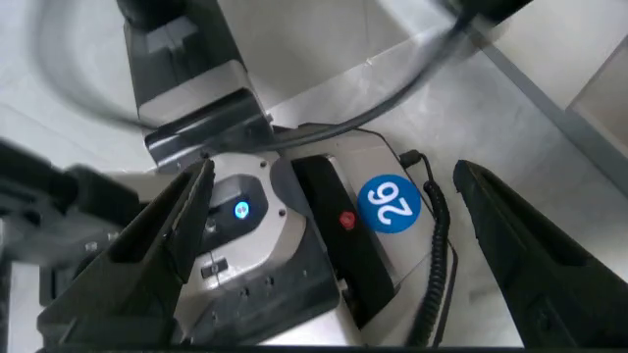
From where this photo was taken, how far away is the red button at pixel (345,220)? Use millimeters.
503 millimeters

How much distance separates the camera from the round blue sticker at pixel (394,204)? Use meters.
0.501 meters

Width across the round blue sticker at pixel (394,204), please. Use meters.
0.096 meters

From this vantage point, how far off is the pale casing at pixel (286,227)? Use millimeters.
308 millimeters

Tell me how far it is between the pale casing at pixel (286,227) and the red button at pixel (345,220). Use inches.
8.3 inches

